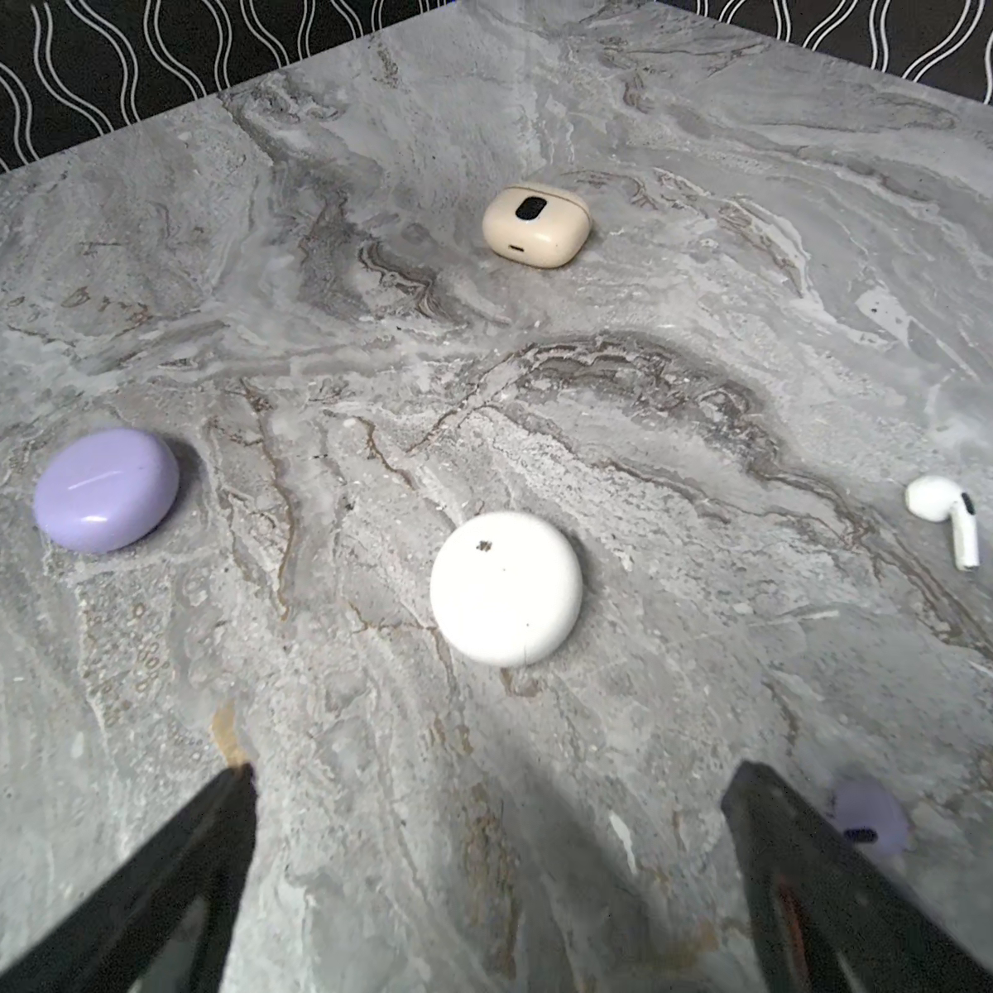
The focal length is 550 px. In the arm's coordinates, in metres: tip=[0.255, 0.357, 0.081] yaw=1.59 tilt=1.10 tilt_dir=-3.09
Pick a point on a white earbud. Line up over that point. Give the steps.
White earbud: pixel (937, 498)
Spot straight below the gripper: (499, 845)
Offset right in the picture ~ 0.155 m
Offset up in the picture ~ 0.095 m
Picture right, in the arm's axes = (cos(yaw), sin(yaw)) = (cos(1.59), sin(1.59)) = (-0.019, 1.000)
Picture up, in the arm's axes = (-sin(yaw), cos(yaw)) = (-1.000, -0.019)
Move = offset right * picture right + offset up * picture up = 0.155 * (-0.019, 1.000) + 0.095 * (-1.000, -0.019) = (-0.098, 0.153) m
Target = tip + move = (0.255, 0.357) + (-0.098, 0.153) = (0.157, 0.510) m
Distance to move = sqrt((-0.098)**2 + 0.153**2) = 0.182 m
Already lined up (within 0.02 m)? 0.182 >= 0.02, so no
